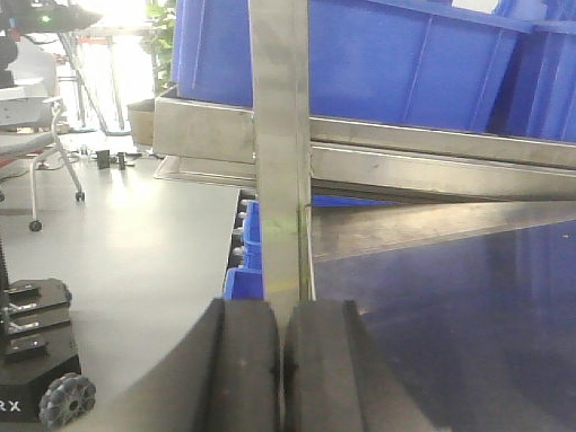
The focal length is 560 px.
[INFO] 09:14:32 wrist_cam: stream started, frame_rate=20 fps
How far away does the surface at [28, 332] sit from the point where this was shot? That's 1.55 m.
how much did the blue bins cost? can't tell from a photo
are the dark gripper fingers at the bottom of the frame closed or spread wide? closed, or nearly so
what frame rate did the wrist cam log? The wrist cam logged a frame rate of 20 fps.
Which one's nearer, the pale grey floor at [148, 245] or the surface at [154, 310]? The surface at [154, 310], it seems.
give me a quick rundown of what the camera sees It's an indoor workspace with metal framing, including an upright post in the middle of the view. Large blue bins sit along the top right, with a dark glossy surface below them. On the left there's open floor, part of a chair on casters and a bit of black equipment.
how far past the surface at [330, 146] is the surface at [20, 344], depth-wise I'd say 0.82 m.
